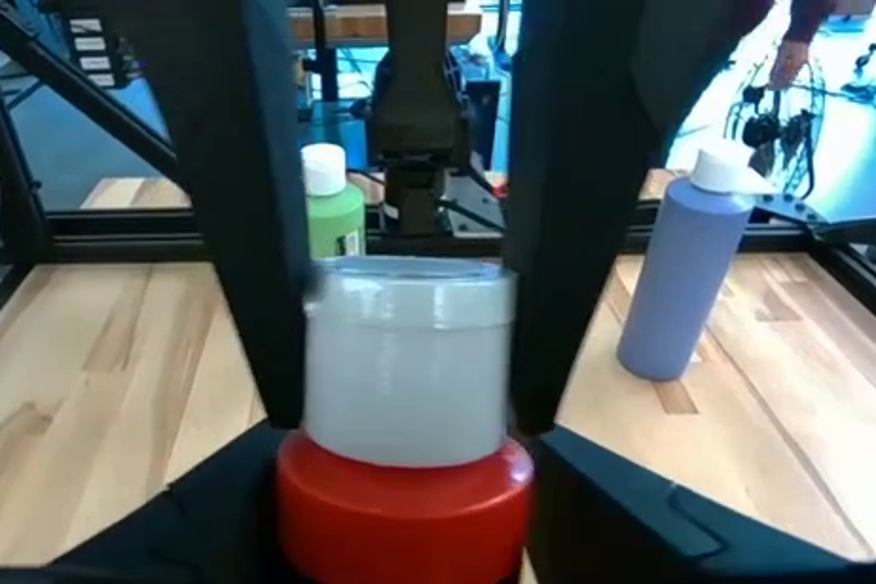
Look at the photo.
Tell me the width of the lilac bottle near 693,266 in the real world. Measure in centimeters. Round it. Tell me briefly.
A grasp on the lilac bottle near 693,266 requires a jaw opening of about 5 centimeters.

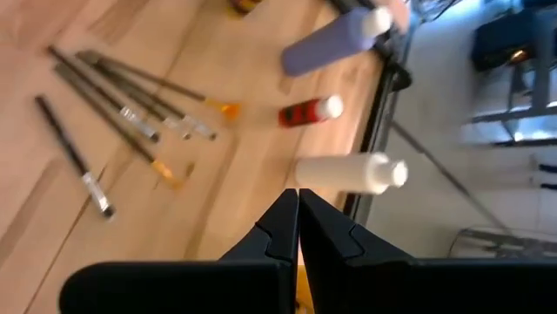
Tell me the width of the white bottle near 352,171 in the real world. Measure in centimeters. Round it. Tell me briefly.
A grasp on the white bottle near 352,171 requires a jaw opening of about 5 centimeters.

